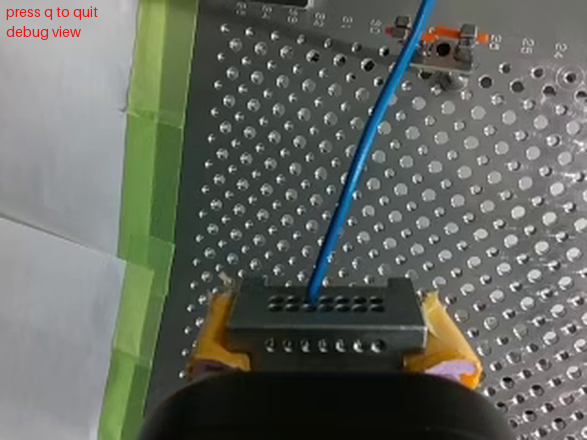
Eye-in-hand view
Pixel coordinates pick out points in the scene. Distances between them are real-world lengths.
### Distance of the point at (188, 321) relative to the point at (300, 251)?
11.7cm

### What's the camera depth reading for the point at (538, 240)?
36.6cm

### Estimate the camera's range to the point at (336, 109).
39.6cm

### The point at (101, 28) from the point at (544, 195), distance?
35.3cm

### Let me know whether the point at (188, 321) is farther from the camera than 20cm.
yes

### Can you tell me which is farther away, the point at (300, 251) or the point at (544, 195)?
the point at (300, 251)

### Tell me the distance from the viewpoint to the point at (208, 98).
42.6cm

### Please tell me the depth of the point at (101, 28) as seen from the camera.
44.7cm

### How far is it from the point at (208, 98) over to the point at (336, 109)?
10.1cm

